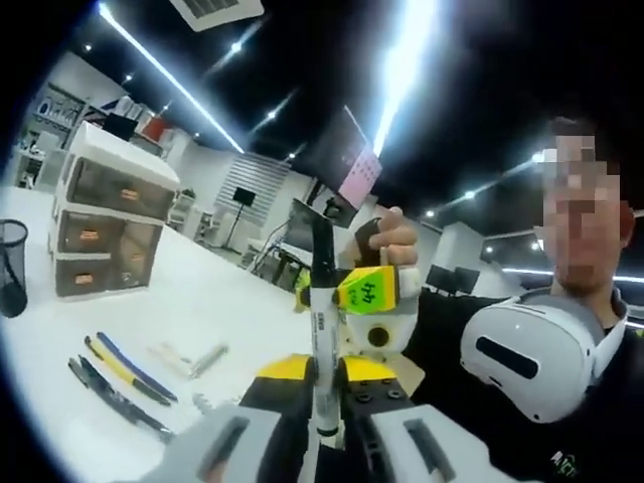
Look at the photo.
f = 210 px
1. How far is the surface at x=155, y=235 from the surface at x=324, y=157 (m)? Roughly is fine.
about 0.7 meters
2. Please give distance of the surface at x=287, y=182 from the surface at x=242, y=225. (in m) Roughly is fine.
about 1.6 meters
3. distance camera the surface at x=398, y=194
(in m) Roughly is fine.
about 4.2 meters
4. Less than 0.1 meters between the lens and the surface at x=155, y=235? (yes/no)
no
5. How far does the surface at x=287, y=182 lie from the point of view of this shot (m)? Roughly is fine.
about 5.1 meters
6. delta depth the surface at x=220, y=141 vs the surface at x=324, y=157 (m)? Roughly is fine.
about 3.6 meters
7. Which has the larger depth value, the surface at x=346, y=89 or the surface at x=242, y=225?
the surface at x=242, y=225
